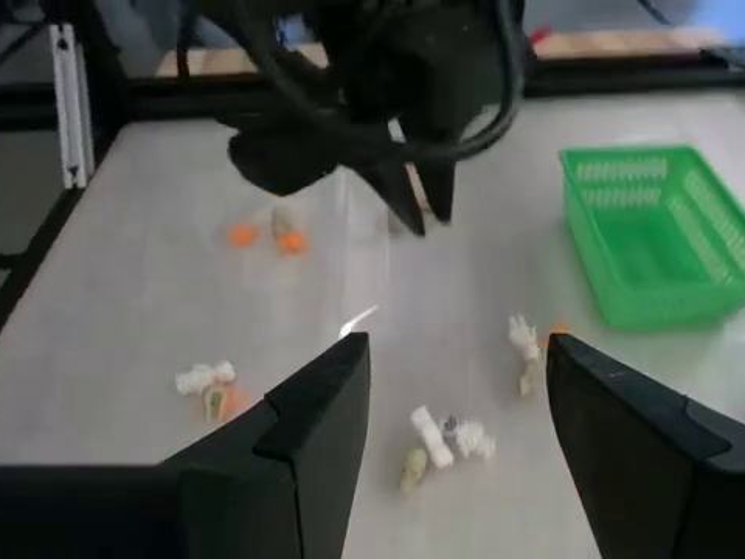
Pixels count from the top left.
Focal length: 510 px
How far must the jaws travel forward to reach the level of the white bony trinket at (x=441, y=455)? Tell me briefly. Roughly 13.3 centimeters ahead of the tips.
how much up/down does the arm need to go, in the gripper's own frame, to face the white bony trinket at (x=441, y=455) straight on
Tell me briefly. Approximately 13.7 centimeters down.
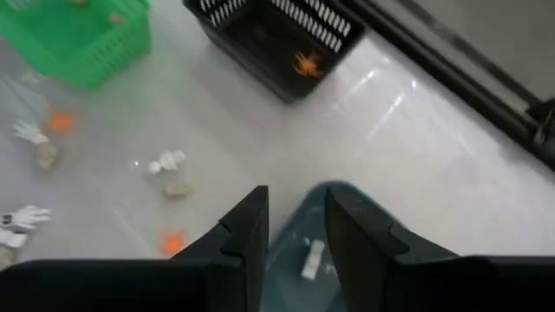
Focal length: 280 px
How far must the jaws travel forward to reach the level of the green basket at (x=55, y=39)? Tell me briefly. Roughly 23.4 centimeters ahead of the tips.
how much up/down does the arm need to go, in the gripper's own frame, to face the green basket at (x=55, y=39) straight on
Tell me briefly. Approximately 6.7 centimeters up.
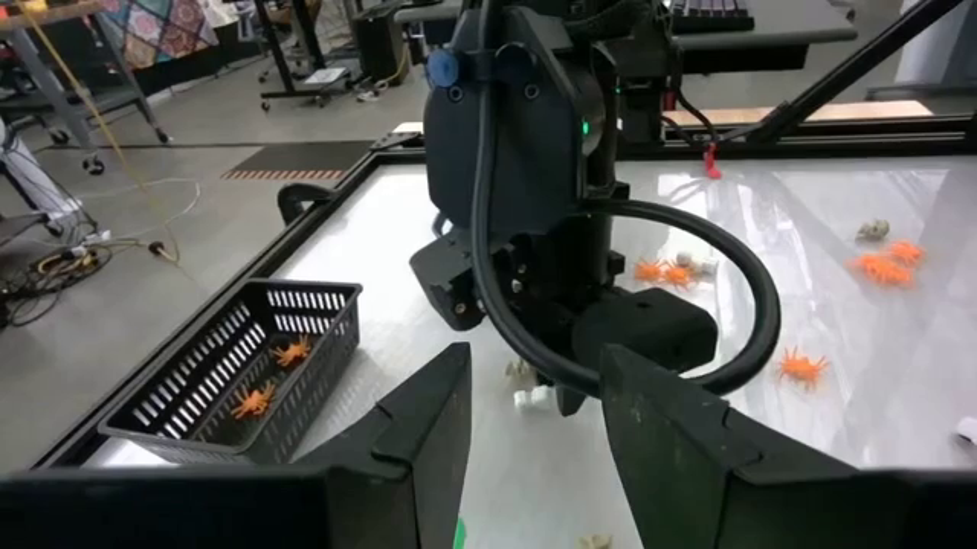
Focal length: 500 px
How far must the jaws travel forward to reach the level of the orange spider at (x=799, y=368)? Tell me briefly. Roughly 19.3 centimeters ahead of the tips.
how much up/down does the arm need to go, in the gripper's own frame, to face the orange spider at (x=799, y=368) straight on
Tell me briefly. Approximately 11.3 centimeters down.
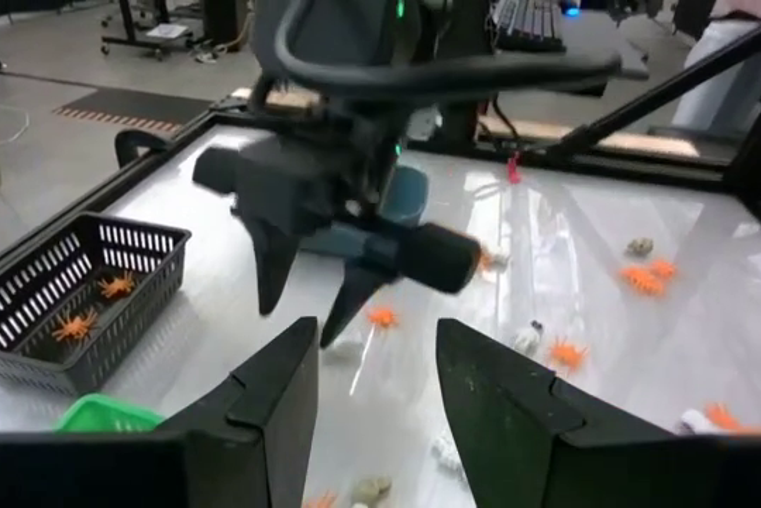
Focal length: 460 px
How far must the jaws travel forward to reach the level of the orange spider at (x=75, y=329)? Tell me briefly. Roughly 22.0 centimeters ahead of the tips.
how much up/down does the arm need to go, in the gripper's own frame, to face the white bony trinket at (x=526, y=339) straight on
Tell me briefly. Approximately 12.5 centimeters down.
